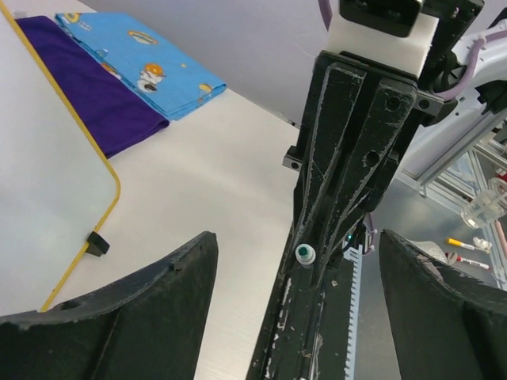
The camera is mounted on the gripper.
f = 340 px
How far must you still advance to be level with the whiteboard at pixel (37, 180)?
Approximately 13.7 cm.

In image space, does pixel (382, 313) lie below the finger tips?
Yes.

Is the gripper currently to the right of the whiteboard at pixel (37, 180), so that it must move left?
Yes.

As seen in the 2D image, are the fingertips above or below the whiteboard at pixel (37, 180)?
Below.

